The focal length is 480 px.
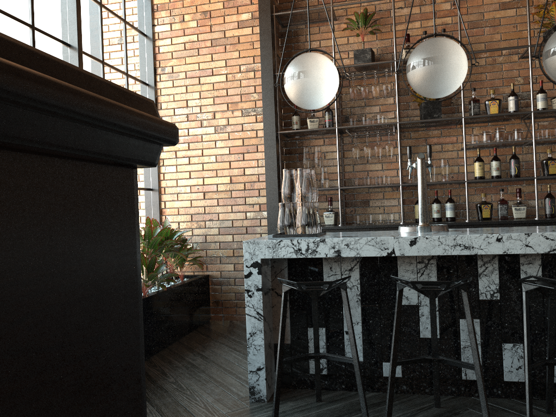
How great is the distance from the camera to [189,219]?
4851mm

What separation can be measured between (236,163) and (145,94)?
1.19m

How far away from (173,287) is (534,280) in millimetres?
2685

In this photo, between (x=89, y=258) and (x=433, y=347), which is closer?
(x=89, y=258)

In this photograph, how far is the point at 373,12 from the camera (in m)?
4.52

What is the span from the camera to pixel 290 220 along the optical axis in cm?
290

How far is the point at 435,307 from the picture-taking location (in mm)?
2414

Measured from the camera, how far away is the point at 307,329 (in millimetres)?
2829

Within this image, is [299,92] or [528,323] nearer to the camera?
[528,323]

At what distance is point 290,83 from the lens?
286 centimetres

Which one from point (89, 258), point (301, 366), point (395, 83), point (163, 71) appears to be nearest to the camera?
point (89, 258)

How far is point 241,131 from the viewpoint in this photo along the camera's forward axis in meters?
4.74

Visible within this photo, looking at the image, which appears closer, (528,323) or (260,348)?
(528,323)

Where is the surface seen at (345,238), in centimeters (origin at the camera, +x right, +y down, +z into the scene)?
(36, 16, 256)

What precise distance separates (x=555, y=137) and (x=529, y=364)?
109 inches

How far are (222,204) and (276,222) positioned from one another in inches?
23.0

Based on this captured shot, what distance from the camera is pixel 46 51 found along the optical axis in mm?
3488

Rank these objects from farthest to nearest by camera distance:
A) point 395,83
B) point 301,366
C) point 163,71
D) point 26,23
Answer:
point 163,71, point 395,83, point 26,23, point 301,366

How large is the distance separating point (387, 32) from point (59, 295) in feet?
16.3

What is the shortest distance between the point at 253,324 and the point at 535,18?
155 inches

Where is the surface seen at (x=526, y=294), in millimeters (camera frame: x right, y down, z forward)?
(1144, 393, 2212)

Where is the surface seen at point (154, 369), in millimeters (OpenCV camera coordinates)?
(-855, 1114, 3331)

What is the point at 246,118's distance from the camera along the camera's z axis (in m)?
4.71
